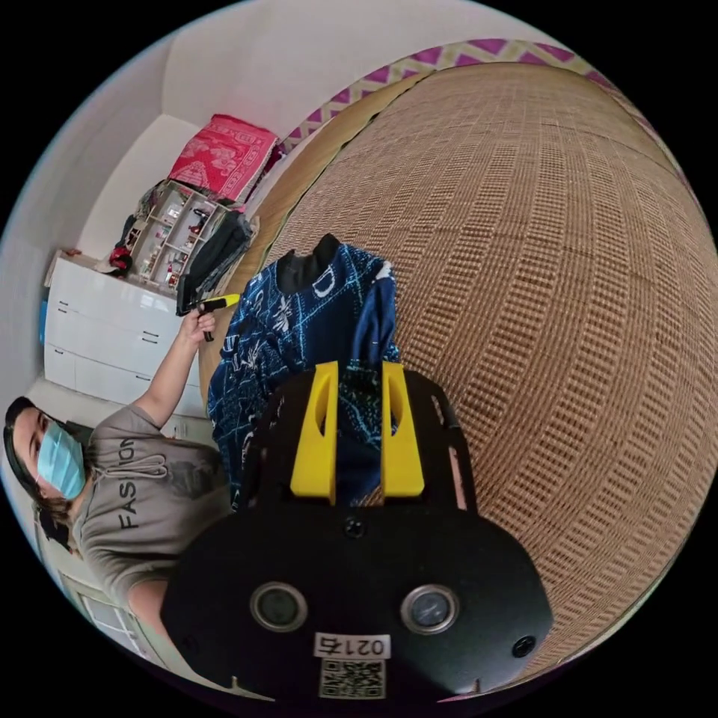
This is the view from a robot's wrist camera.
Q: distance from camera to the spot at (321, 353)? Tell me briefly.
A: 317 millimetres from the camera.
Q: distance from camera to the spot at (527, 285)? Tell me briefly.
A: 166 millimetres from the camera.
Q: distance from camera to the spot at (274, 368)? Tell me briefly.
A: 390 millimetres from the camera.
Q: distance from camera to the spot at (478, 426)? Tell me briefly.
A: 177 millimetres from the camera.
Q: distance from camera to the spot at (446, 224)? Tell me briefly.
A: 240 millimetres from the camera.
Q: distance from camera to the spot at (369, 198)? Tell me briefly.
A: 376 millimetres from the camera.
